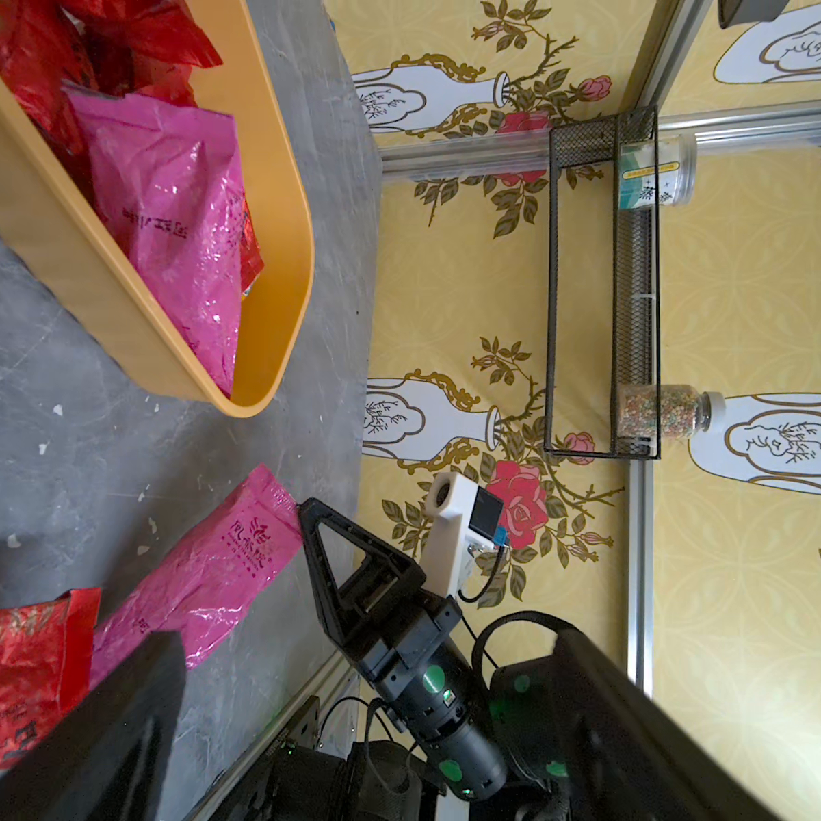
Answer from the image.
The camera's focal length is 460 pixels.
- side-to-side offset of the pink sachet near (x=198, y=594) from fingertips
(in centimeters)
- left 8.8 centimeters
- Would the hand remain short of the pink sachet near (x=198, y=594) following a 4.7 centimeters forward move along its axis? True or false?
- true
